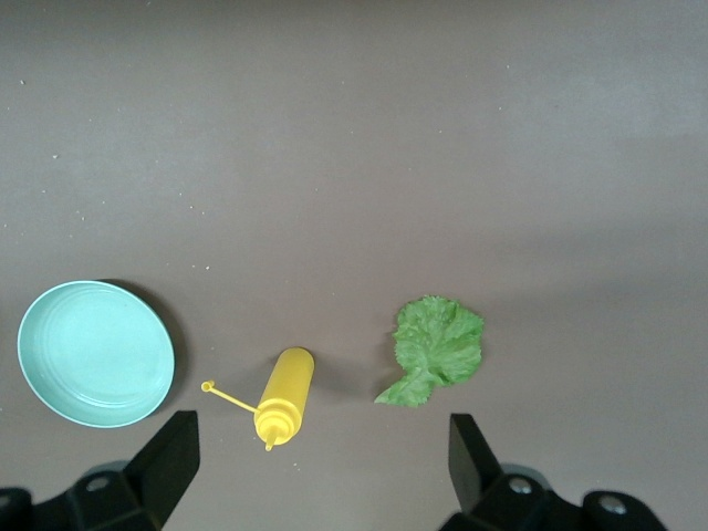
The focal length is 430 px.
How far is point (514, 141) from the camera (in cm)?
49.8
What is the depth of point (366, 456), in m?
0.58
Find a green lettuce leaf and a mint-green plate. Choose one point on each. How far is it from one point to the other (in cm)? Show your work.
Green lettuce leaf: at (438, 332), depth ≈ 53.8 cm
Mint-green plate: at (94, 347), depth ≈ 55.5 cm
Gap in the image plane ≈ 44.6 cm
Depth gap = 55.5 − 53.8 = 1.7 cm
Straight-line distance = √(gap in the image plane² + depth gap²) = √(44.6² + 1.7²) = 44.6 cm
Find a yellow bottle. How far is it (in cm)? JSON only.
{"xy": [279, 414], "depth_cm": 41.0}
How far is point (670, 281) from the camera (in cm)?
52.6
